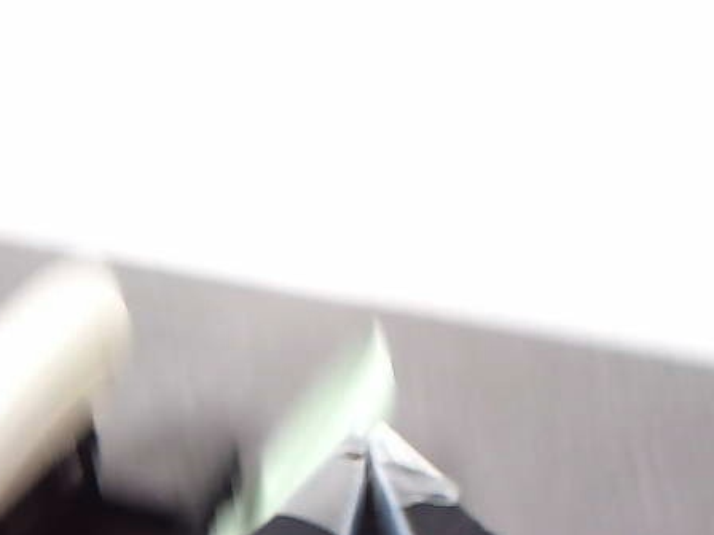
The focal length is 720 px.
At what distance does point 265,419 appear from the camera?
0.584m

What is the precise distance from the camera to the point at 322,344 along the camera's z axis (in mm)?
708

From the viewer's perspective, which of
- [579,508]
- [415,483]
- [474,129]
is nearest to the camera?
[415,483]

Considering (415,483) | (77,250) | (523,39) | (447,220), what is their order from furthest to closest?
(77,250), (447,220), (523,39), (415,483)

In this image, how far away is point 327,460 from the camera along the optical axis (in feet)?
0.370

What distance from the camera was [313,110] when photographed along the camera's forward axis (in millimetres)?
758

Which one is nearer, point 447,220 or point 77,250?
point 447,220

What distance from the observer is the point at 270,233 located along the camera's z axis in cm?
83.3

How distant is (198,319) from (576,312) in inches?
15.65

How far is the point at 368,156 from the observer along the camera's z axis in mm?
761

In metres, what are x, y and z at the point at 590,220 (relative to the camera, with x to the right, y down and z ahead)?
(0.235, -0.047, 0.723)

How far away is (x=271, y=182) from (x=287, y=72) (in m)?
0.122

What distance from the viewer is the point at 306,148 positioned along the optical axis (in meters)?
0.778

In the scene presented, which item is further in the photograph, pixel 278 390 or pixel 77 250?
pixel 77 250

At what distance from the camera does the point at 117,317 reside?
1.341ft

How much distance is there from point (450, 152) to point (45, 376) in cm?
48.5

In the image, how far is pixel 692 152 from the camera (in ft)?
2.193

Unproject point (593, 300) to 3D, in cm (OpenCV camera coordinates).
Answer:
(25.1, 3.5, 75.7)

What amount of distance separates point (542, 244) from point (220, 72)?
0.381m

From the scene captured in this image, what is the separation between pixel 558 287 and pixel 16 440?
0.563 meters

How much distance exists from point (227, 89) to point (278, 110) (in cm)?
5.9

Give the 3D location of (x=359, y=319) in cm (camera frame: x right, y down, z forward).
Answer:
(0.3, 5.5, 76.2)

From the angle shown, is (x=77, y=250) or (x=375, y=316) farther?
(x=77, y=250)
